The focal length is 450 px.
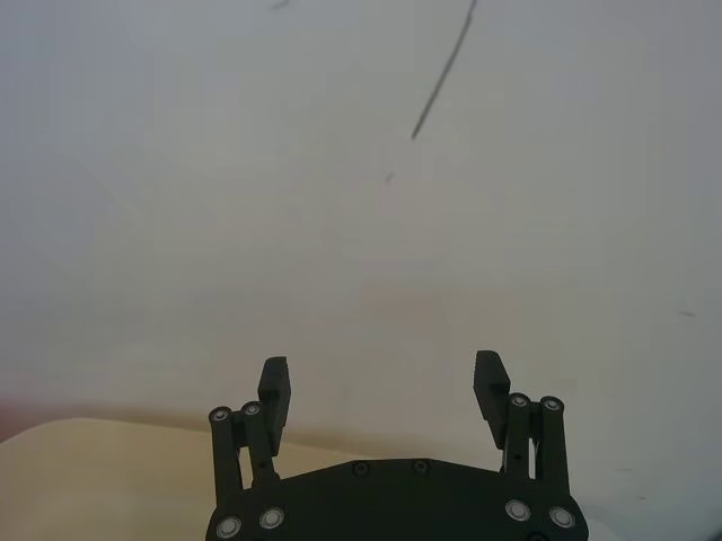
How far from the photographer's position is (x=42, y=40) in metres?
0.184

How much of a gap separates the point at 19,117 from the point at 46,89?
2.0cm

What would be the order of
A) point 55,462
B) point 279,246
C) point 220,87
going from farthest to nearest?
1. point 55,462
2. point 279,246
3. point 220,87

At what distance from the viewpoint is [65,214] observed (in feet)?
0.739

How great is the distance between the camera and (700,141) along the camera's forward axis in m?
0.222

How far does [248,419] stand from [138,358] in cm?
17.0

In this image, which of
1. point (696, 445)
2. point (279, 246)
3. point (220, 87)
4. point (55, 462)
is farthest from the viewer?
point (696, 445)

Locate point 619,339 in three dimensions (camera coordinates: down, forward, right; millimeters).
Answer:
(45, 286, 170)

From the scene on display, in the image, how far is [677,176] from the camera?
0.232 m

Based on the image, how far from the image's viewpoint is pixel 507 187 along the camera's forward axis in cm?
22.6

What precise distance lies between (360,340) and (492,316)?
8.2cm

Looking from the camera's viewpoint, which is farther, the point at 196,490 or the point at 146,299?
the point at 196,490

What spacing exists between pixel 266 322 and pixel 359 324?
56mm

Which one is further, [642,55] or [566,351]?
[566,351]

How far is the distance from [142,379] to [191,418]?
46 mm

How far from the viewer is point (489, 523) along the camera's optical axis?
0.097 m

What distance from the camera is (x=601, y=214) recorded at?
0.239m

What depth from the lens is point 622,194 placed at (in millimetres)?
234

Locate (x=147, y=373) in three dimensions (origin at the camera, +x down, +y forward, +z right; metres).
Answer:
(0.067, 0.288, -0.137)

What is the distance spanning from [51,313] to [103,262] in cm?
5.4

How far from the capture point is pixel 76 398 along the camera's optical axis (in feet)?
0.978

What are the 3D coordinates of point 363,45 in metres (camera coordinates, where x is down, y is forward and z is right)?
(-0.097, 0.190, 0.003)

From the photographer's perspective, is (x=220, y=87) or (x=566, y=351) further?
(x=566, y=351)
